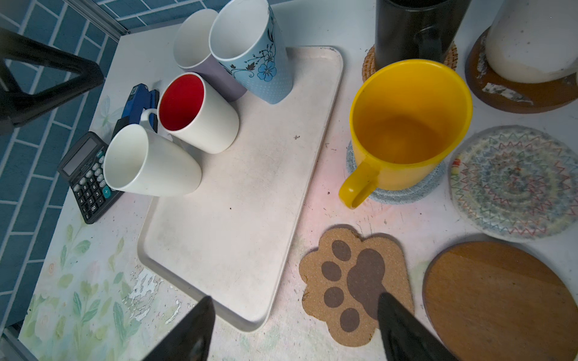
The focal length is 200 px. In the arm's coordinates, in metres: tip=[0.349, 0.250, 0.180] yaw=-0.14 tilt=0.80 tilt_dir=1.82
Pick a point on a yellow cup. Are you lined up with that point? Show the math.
Yellow cup: pixel (430, 115)
Spot straight below the gripper: (340, 269)
Offset right in the image ≈ 0.098 m
Offset up in the image ≈ 0.134 m
Image right, in the arm's axes = (cos(yaw), sin(yaw)) = (cos(-0.14), sin(-0.14)) = (0.990, -0.140)
Image up, in the arm's axes = (-sin(yaw), cos(yaw)) = (0.140, 0.990)
Move = offset right × image right + offset up × image up = 0.098 × (0.990, -0.140) + 0.134 × (0.140, 0.990) = (0.116, 0.119) m
Goal = tip + move = (0.349, 0.250) + (0.116, 0.119) = (0.465, 0.369) m
Length of the move = √(0.116² + 0.119²) = 0.166 m
Lined up (within 0.02 m)? 0.166 ≥ 0.02, so no
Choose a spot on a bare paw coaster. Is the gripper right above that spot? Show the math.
Bare paw coaster: pixel (352, 269)
Spot straight below the gripper: (340, 269)
Offset right in the image ≈ 0.013 m
Offset up in the image ≈ 0.000 m
Image right, in the arm's axes = (cos(yaw), sin(yaw)) = (cos(-0.14), sin(-0.14)) = (0.990, -0.140)
Image up, in the arm's axes = (-sin(yaw), cos(yaw)) = (0.140, 0.990)
Move = offset right × image right + offset up × image up = 0.013 × (0.990, -0.140) + 0.000 × (0.140, 0.990) = (0.013, -0.002) m
Goal = tip + move = (0.349, 0.250) + (0.013, -0.002) = (0.362, 0.248) m
Length of the move = √(0.013² + (-0.002)²) = 0.013 m
Lined up (within 0.02 m)? 0.013 < 0.02, so yes
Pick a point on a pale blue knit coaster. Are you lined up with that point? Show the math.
Pale blue knit coaster: pixel (406, 196)
Spot straight below the gripper: (340, 269)
Offset right in the image ≈ 0.078 m
Offset up in the image ≈ 0.076 m
Image right, in the arm's axes = (cos(yaw), sin(yaw)) = (cos(-0.14), sin(-0.14)) = (0.990, -0.140)
Image up, in the arm's axes = (-sin(yaw), cos(yaw)) = (0.140, 0.990)
Move = offset right × image right + offset up × image up = 0.078 × (0.990, -0.140) + 0.076 × (0.140, 0.990) = (0.088, 0.064) m
Goal = tip + move = (0.349, 0.250) + (0.088, 0.064) = (0.437, 0.314) m
Length of the move = √(0.088² + 0.064²) = 0.109 m
Lined up (within 0.02 m)? 0.109 ≥ 0.02, so no
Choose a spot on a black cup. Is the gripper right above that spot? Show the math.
Black cup: pixel (416, 25)
Spot straight below the gripper: (340, 269)
Offset right in the image ≈ 0.089 m
Offset up in the image ≈ 0.198 m
Image right, in the arm's axes = (cos(yaw), sin(yaw)) = (cos(-0.14), sin(-0.14)) = (0.990, -0.140)
Image up, in the arm's axes = (-sin(yaw), cos(yaw)) = (0.140, 0.990)
Move = offset right × image right + offset up × image up = 0.089 × (0.990, -0.140) + 0.198 × (0.140, 0.990) = (0.116, 0.184) m
Goal = tip + move = (0.349, 0.250) + (0.116, 0.184) = (0.465, 0.434) m
Length of the move = √(0.116² + 0.184²) = 0.218 m
Lined up (within 0.02 m)? 0.218 ≥ 0.02, so no
